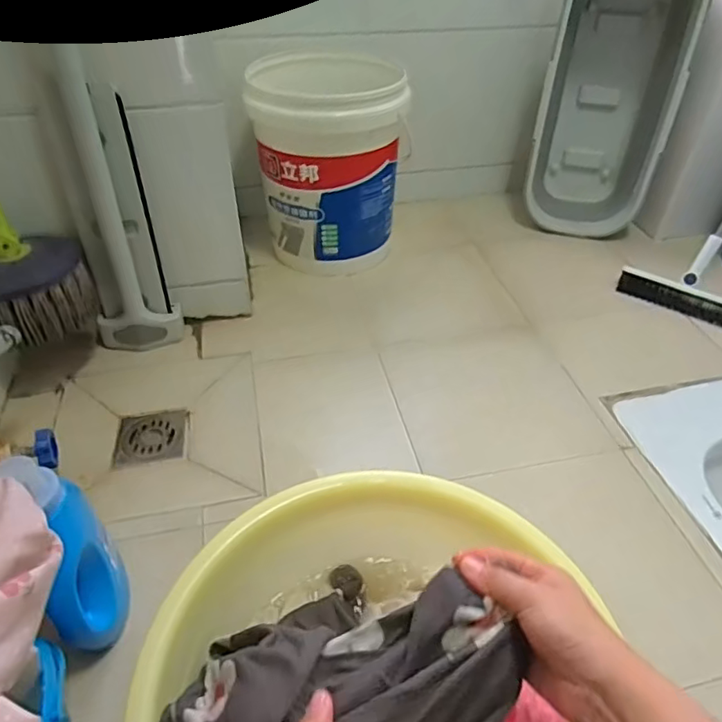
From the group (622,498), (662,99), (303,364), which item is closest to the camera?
(622,498)

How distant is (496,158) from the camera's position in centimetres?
132.3

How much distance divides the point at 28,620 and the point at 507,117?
1270 mm

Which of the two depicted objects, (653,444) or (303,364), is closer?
(653,444)

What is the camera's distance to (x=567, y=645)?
1.065 ft

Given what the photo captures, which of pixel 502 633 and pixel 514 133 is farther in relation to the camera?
pixel 514 133

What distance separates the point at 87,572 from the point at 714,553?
0.724 metres

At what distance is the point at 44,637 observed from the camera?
497 mm

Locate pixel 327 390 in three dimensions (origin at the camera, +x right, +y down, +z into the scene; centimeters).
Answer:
(-5.5, 4.8, 89.8)

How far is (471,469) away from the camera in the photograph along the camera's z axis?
811 millimetres

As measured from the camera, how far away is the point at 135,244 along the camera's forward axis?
2.804 ft

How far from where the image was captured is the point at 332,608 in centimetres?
53.1

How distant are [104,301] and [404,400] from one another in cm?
52.3

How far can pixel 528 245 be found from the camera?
122.6 centimetres

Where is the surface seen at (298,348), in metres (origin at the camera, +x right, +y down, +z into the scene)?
(-0.110, -0.021, 0.962)

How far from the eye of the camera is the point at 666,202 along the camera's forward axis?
3.953 feet

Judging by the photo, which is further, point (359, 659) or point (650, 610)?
point (650, 610)

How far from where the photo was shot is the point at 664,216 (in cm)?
122.5

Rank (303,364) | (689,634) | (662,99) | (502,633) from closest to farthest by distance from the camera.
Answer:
1. (502,633)
2. (689,634)
3. (303,364)
4. (662,99)

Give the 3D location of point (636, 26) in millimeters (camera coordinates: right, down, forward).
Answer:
(567, -688, 1130)

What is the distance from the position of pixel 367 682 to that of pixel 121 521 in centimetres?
46.1

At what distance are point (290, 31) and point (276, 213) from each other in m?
0.328

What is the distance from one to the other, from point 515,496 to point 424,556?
200mm
